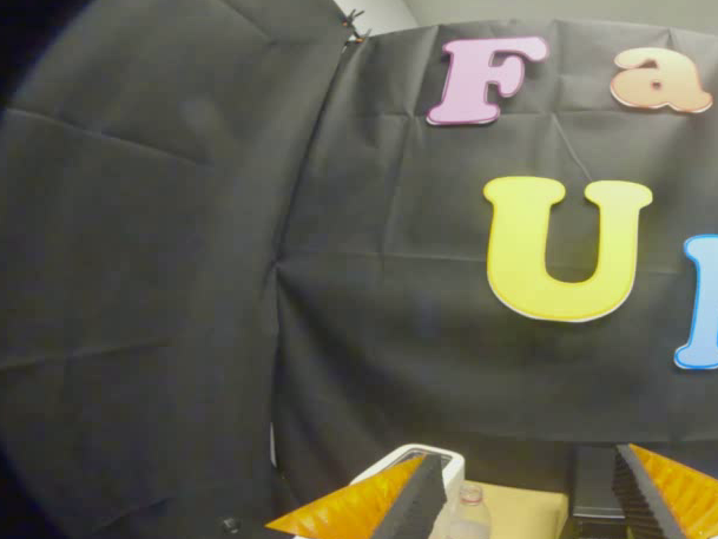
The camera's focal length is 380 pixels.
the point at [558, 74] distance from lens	784 mm
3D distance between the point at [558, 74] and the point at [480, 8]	2278 mm
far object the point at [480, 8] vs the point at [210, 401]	The point at [480, 8]
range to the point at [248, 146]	853 mm
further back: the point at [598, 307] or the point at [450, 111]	The point at [450, 111]
